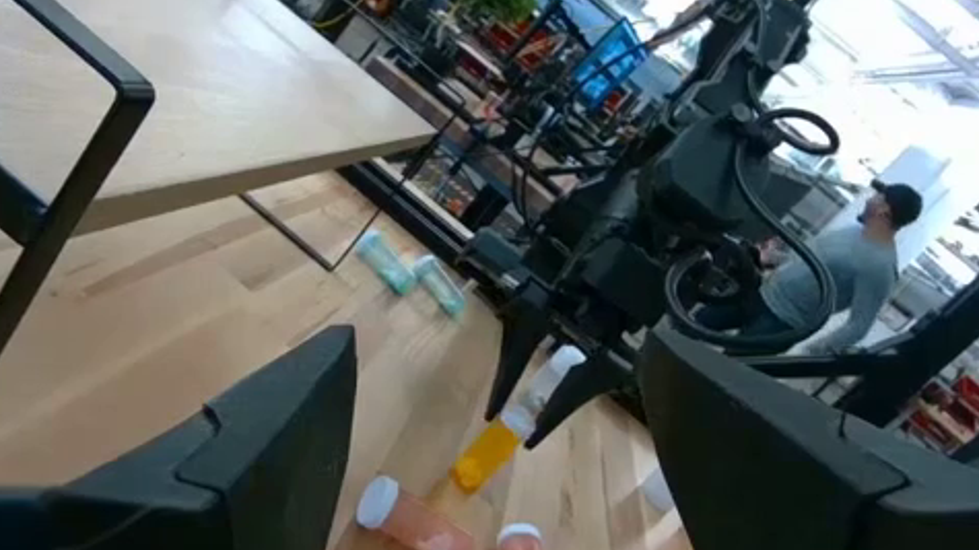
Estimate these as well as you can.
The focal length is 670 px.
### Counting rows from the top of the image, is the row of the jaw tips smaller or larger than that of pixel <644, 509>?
smaller

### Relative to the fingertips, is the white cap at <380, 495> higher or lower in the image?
lower

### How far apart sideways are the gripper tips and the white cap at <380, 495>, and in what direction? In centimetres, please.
left: 4.7 centimetres

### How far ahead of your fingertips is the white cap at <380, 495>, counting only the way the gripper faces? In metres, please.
0.182 metres

